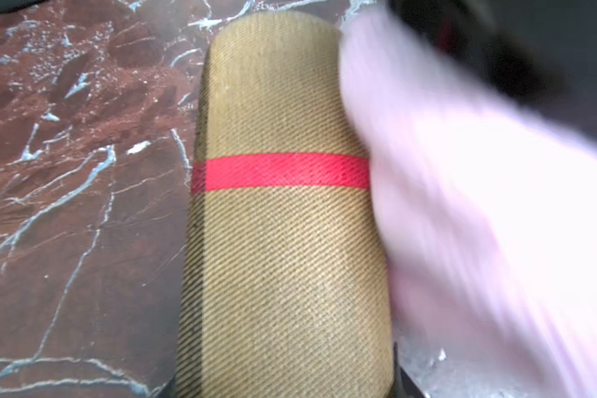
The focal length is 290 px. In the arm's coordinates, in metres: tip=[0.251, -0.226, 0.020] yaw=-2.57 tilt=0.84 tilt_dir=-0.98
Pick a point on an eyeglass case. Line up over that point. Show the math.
Eyeglass case: pixel (286, 263)
Where the gripper would land: (289, 362)
Gap right in the image ≈ 0.000 m
Gap up in the image ≈ 0.026 m
Image right, in the arm's axes = (cos(yaw), sin(yaw)) = (cos(-2.57), sin(-2.57)) = (-0.841, -0.541)
Image up, in the arm's axes = (-sin(yaw), cos(yaw)) = (0.541, -0.841)
Move = gap right × image right + gap up × image up = 0.000 × (-0.841, -0.541) + 0.026 × (0.541, -0.841) = (0.014, -0.022) m
Goal = tip + move = (0.251, -0.226) + (0.014, -0.022) = (0.265, -0.248) m
Length of the move = √(0.014² + (-0.022)²) = 0.026 m
Already lined up (within 0.02 m)? 0.026 ≥ 0.02, so no
